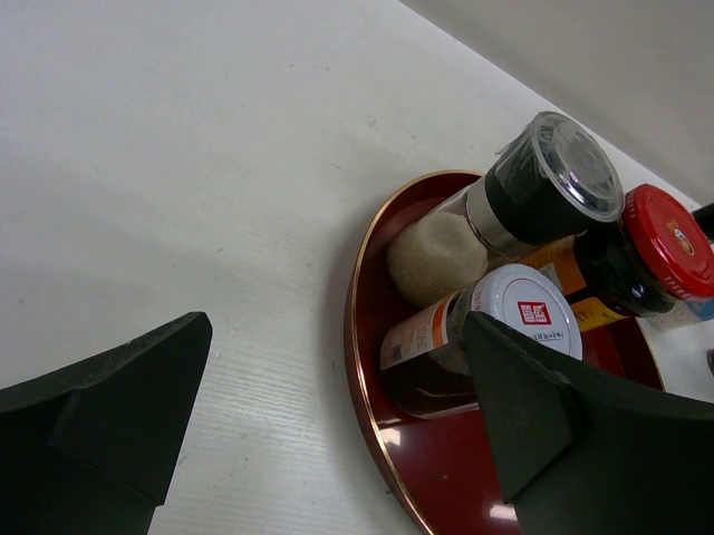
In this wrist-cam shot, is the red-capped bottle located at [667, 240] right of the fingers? Yes
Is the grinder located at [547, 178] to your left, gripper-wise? No
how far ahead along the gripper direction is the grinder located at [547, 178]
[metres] 0.073
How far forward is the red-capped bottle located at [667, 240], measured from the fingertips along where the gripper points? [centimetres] 6.4
